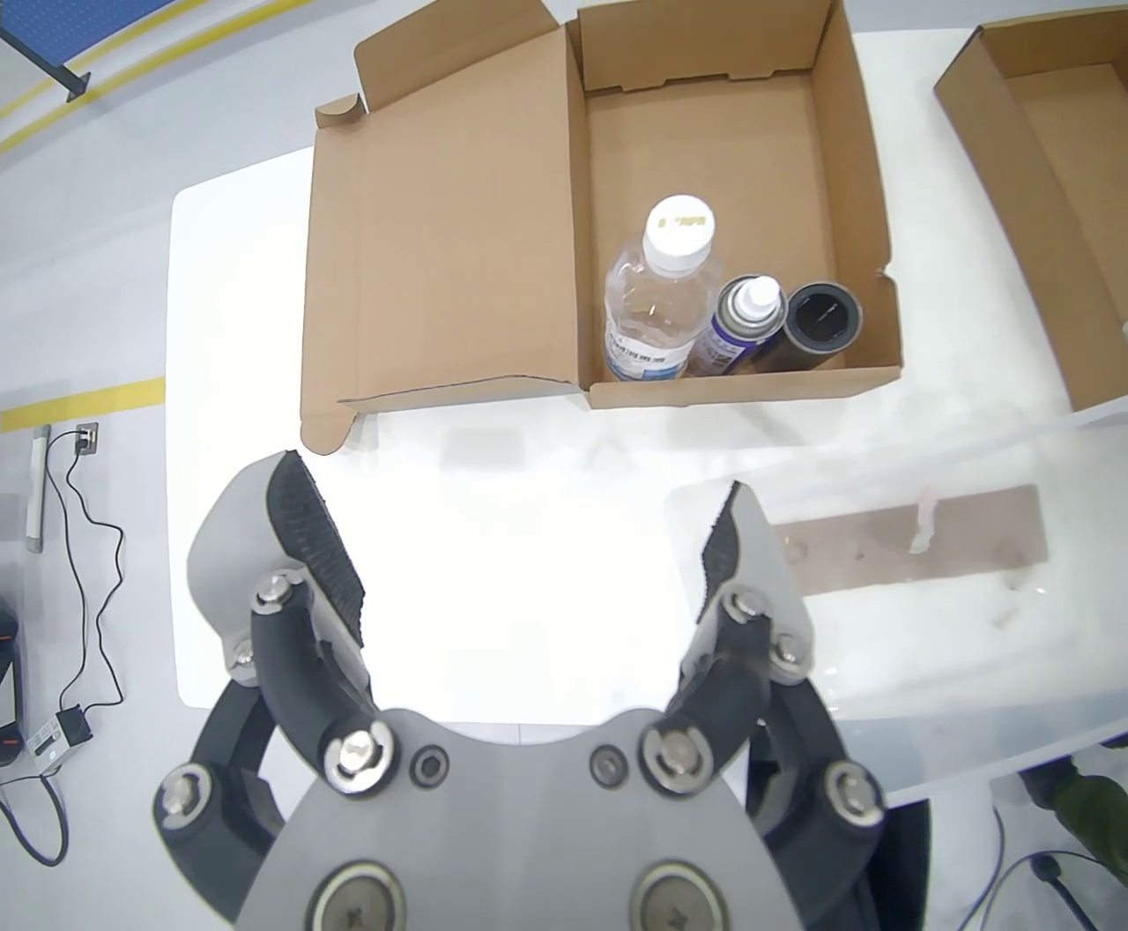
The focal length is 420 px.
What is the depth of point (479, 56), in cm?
35.1
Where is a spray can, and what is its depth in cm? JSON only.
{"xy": [753, 301], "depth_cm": 24.3}
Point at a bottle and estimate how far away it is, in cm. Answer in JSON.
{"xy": [664, 286], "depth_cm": 20.7}
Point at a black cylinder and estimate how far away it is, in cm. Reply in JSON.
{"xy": [824, 315], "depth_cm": 28.3}
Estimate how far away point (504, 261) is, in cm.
33.4
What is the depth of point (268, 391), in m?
0.43
